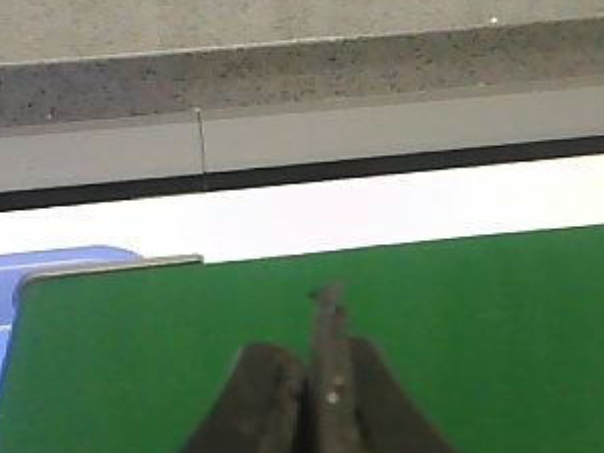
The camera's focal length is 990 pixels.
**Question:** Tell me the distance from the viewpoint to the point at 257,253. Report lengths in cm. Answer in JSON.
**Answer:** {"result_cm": 54.5}

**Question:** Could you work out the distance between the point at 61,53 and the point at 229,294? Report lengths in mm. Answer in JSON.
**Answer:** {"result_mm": 220}

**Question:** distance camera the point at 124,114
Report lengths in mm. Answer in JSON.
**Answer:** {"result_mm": 571}

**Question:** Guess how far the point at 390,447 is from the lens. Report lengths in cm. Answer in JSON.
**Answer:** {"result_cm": 9.0}

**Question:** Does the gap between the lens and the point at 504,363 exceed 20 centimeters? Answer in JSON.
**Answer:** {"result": true}

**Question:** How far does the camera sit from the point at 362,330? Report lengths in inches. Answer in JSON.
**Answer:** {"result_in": 15.5}

